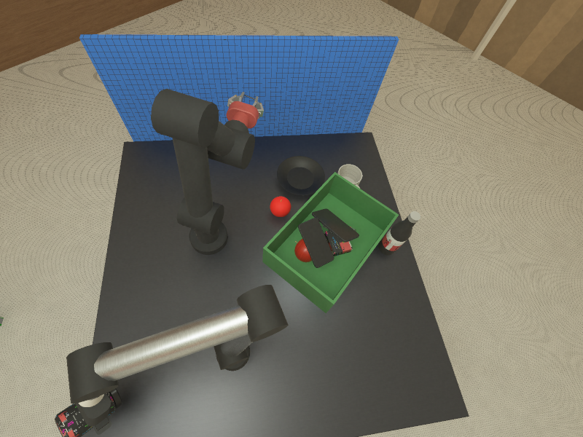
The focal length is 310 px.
What's the depth of the box at <337, 244> in this frame, in cm? Just the number. -> 103.8
Given the point at <288, 183> and the phone at <335, 225>, return the one closer to the camera. -> phone at <335, 225>
camera to the bottle at <398, 234> distance pls
Give it in cm. Just the number. -> 94.6
Determine whether the point at <470, 165> or the point at <345, 273> is closer to the camera. -> point at <345, 273>
how much deeper in the frame is the point at <382, 118> than the point at <276, 127>
Give it in cm. Just the number. -> 115.8
Please tell me whether the point at <100, 230> or the point at <328, 281> is farther from the camera. -> point at <100, 230>
